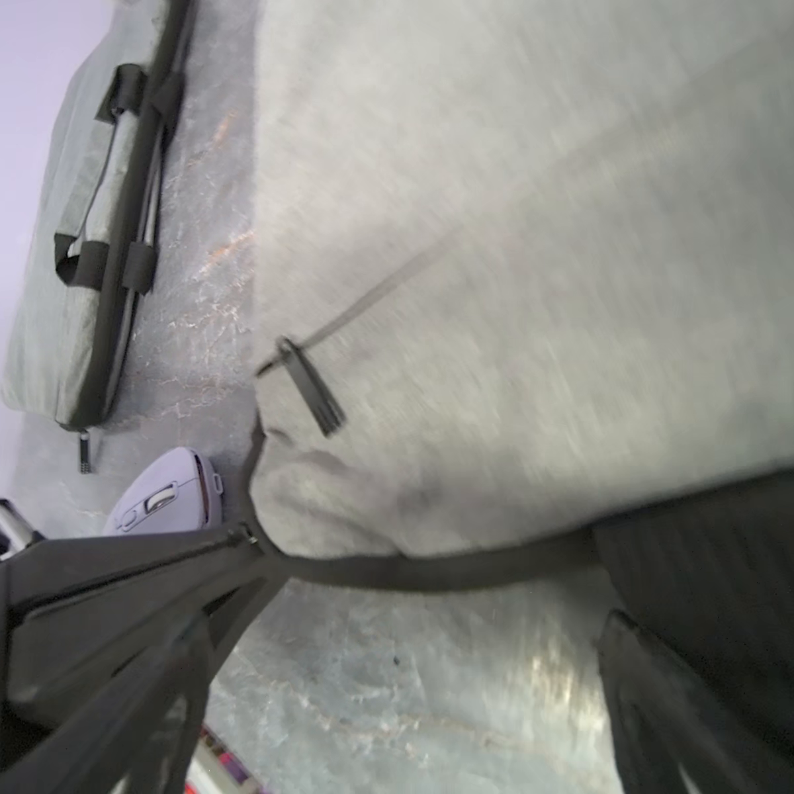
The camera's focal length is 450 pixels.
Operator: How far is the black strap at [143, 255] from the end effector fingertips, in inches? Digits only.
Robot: 14.4
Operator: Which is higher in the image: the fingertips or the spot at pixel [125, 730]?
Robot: the fingertips
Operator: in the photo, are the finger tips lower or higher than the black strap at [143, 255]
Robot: lower
